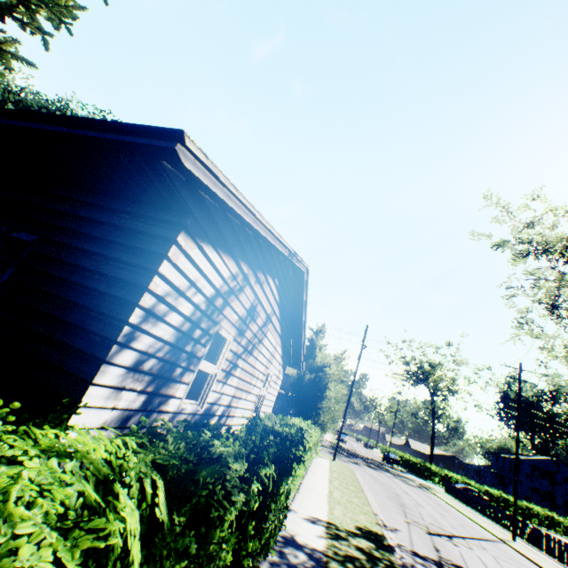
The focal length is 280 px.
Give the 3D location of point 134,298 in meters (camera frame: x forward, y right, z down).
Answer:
(3.42, -1.80, 0.18)

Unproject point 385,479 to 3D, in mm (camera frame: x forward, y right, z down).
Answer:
(24828, 8884, 17108)

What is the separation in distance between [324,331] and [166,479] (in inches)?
3050

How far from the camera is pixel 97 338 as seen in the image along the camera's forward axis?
128 inches

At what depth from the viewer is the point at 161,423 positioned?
11.6 ft

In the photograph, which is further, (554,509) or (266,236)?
(554,509)

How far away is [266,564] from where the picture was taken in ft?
16.8

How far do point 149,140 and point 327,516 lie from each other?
11075mm

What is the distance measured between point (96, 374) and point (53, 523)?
1.97 metres

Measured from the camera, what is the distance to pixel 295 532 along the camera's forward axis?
6.89 meters

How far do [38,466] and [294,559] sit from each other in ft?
20.4

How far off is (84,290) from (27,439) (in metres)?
1.95

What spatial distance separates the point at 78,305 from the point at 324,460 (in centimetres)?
2281

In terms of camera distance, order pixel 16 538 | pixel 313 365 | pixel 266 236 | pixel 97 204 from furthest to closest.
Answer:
pixel 313 365, pixel 266 236, pixel 97 204, pixel 16 538

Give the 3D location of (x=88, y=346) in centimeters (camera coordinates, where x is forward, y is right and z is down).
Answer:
(323, -222, 71)

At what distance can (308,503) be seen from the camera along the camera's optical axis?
9.51m

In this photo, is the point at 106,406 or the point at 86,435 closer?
the point at 86,435

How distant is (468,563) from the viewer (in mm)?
10227

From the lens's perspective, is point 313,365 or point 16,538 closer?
point 16,538

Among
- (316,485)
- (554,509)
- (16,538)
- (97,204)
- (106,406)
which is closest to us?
(16,538)

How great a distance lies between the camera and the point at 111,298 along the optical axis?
3.47 m

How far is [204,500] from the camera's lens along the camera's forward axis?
279 centimetres

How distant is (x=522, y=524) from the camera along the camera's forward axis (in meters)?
21.0
